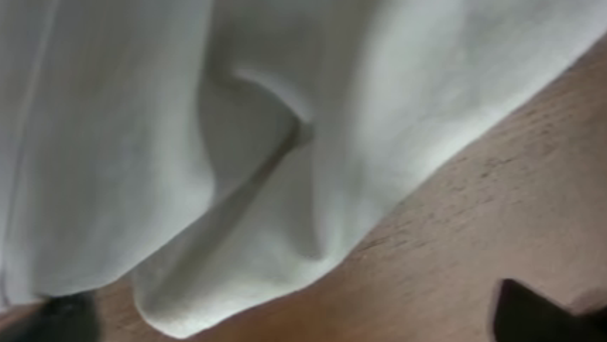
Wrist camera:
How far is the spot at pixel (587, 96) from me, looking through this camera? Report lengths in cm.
The camera is 13.2 centimetres from the spot at pixel (587, 96).
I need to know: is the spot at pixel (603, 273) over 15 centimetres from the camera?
Yes
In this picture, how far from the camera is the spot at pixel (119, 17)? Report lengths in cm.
Maybe 7.3 centimetres.
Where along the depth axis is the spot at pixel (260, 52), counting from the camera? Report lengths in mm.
The camera is 88 millimetres from the spot at pixel (260, 52).
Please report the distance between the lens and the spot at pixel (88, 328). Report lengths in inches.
Looks like 3.6 inches.
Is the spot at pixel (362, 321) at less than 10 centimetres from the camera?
No
